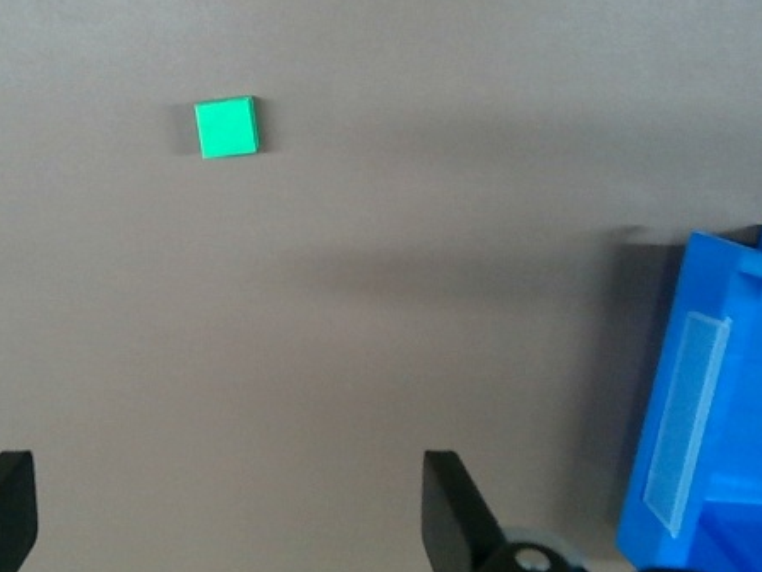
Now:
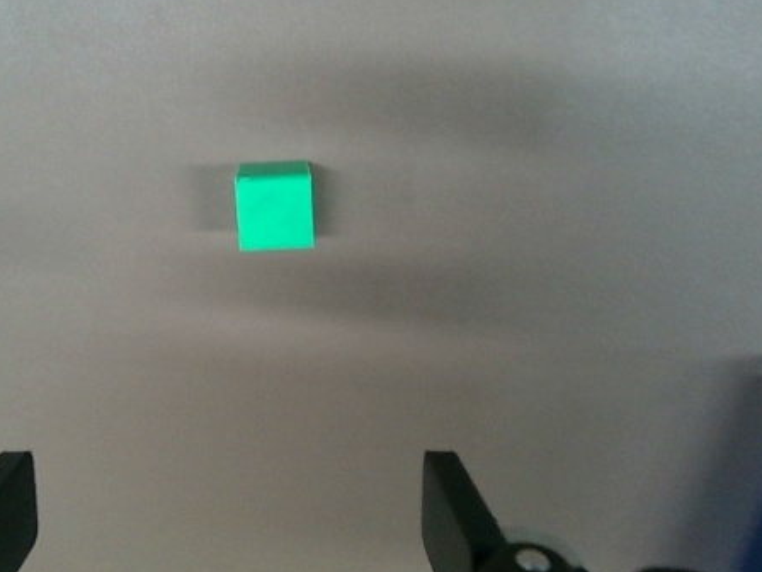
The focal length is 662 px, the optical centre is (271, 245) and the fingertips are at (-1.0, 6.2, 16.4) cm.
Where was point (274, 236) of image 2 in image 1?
[226, 144]
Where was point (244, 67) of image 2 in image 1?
[200, 28]
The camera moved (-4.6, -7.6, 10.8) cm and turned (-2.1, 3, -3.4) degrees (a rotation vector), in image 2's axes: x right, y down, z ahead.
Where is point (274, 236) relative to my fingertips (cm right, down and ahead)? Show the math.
Match in image 1: (226, 144)
Lens distortion: small
Corrected for the turn = (226, 144) rotated by (2.1, -3, 3.4) degrees = (198, 115)
Disparity in y = 115 - 236 = -121 px
Pixels from centre = 115 - 245 = -130 px
Depth = (focal length · move down - pixels from centre · move ahead) / disparity = (662 · (-7.6) - (-130) · 10.8) / (-121) = (-5031.2 - (-1404)) / (-121) = -3627.2 / (-121) = 30.0 cm
Right of the camera = (x - centre x) · depth / focal length = (274 - 271) · 30.0 / 662 = 0.1 cm
Down from the camera = (y - centre y) · depth / focal length = (236 - 245) · 30.0 / 662 = -0.4 cm
From the fingertips = (right, down, depth) - fingertips = (0.1, -0.4, 30.0) - (-1.0, 6.2, 16.4) = (1.1, -6.6, 13.6) cm
Between the fingers? no
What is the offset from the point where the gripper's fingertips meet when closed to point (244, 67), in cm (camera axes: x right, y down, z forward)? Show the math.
Match in image 1: (200, 28)
Lens distortion: small
Corrected for the turn = (200, 28) rotated by (2.1, -3, 3.4) degrees = (178, -6)
Disparity in y = -6 - 67 = -73 px
Pixels from centre = -6 - 245 = -251 px
Depth = (focal length · move down - pixels from centre · move ahead) / disparity = (662 · (-7.6) - (-251) · 10.8) / (-73) = (-5031.2 - (-2710.8)) / (-73) = -2320.4 / (-73) = 31.8 cm
Right of the camera = (x - centre x) · depth / focal length = (244 - 271) · 31.8 / 662 = -1.3 cm
Down from the camera = (y - centre y) · depth / focal length = (67 - 245) · 31.8 / 662 = -8.6 cm
From the fingertips = (right, down, depth) - fingertips = (-1.3, -8.6, 31.8) - (-1.0, 6.2, 16.4) = (-0.3, -14.8, 15.4) cm
Between the fingers? no
